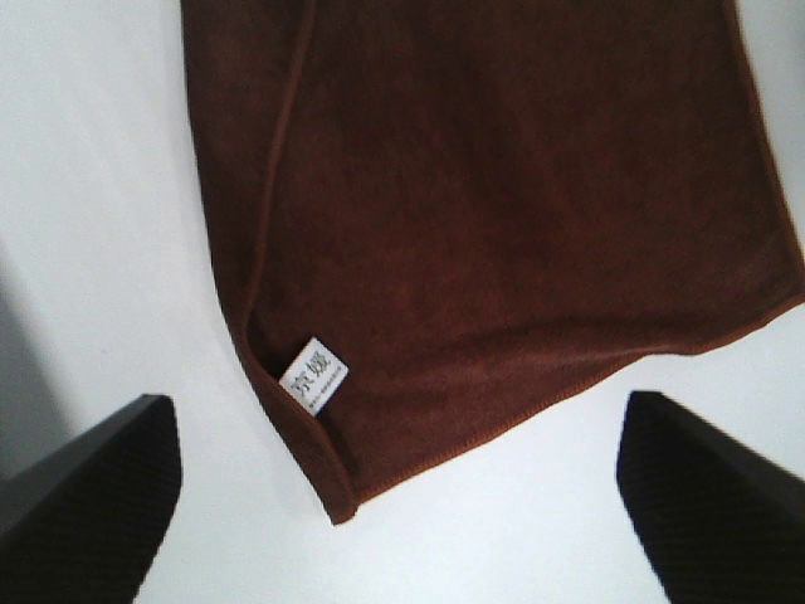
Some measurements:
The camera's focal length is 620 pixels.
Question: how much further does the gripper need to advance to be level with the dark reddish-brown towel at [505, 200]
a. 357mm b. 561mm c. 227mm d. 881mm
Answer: c

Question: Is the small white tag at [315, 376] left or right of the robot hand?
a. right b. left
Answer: b

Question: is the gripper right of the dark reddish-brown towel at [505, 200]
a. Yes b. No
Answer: b

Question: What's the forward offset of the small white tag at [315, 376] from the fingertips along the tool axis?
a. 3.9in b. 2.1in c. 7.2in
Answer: c

